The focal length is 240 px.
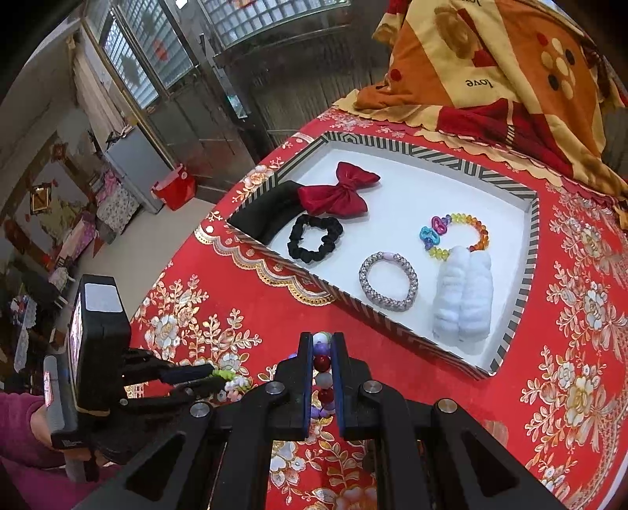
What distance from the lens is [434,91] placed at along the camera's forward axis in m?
0.329

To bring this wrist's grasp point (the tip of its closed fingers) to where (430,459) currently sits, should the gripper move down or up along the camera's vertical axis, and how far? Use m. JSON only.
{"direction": "down", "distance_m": 0.019}

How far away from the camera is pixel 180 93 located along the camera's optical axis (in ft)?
3.270

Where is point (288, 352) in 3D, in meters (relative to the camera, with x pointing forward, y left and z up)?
(0.220, 0.027, -0.070)

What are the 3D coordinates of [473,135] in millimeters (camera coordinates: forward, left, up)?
(297, -271, 247)

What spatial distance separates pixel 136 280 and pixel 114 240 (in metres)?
1.435

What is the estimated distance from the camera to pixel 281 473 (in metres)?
0.161

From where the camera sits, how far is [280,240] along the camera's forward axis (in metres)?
0.291

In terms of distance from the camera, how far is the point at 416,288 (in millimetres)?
207

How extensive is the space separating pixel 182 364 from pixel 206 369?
6.1 cm

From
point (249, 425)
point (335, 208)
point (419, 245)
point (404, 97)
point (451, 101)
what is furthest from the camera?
point (404, 97)

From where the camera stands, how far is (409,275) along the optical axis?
0.712ft

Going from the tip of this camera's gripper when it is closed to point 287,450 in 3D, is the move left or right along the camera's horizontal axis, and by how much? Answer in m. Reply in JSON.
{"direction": "left", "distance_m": 0.027}

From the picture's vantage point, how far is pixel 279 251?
28.3cm

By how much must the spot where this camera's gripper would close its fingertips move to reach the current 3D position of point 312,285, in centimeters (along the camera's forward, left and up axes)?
(12.0, 0.5, 2.9)

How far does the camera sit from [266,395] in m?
0.072

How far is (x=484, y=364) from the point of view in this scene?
0.507 ft

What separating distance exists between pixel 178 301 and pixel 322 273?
207 millimetres

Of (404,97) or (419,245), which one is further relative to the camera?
(404,97)

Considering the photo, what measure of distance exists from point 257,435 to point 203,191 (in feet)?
8.031

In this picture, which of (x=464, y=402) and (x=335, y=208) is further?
(x=335, y=208)

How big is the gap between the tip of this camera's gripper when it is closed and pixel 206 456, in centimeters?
8.7

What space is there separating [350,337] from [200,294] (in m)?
0.201

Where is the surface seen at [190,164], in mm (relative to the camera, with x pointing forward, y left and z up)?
(1869, 1177, 1068)

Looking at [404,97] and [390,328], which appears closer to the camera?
[390,328]

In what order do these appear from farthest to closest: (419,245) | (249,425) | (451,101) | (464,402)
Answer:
(451,101)
(419,245)
(464,402)
(249,425)

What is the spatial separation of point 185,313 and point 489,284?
335 millimetres
